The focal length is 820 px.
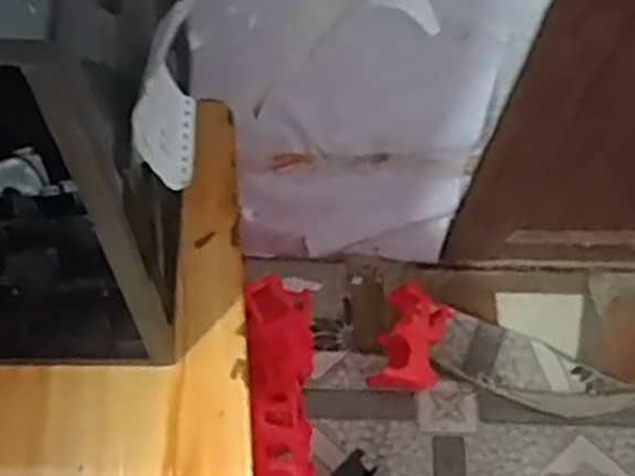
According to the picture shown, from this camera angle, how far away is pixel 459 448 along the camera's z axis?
120.9cm

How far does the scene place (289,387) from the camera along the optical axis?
1.115 metres

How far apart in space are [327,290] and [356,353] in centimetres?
11.3

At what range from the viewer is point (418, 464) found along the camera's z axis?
119.9 centimetres

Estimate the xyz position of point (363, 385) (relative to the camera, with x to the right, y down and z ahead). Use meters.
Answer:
(0.069, 0.223, 1.242)

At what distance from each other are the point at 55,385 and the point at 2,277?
0.376 ft

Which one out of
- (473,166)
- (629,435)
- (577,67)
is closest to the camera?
(577,67)

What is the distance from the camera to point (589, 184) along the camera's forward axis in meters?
1.148

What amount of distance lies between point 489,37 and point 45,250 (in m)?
0.497

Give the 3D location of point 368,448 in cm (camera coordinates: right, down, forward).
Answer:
(7.5, 30.9, 120.7)

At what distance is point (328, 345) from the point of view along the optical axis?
1.270m

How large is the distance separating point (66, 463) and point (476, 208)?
2.327ft

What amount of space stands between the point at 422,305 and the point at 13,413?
2.286 ft

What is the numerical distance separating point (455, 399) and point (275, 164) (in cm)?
47.0

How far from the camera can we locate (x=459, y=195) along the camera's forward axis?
1142 millimetres

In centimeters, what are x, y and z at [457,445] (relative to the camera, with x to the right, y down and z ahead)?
(20.6, 30.5, 121.0)

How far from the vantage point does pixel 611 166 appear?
1.109 metres

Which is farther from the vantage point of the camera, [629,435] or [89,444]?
[629,435]

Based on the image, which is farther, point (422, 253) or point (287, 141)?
point (422, 253)

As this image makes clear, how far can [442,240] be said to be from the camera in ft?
4.074

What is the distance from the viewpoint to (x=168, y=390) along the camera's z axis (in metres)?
0.697

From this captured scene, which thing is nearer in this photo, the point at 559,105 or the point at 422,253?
the point at 559,105

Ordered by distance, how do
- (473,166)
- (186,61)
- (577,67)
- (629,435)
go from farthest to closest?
(629,435), (473,166), (577,67), (186,61)
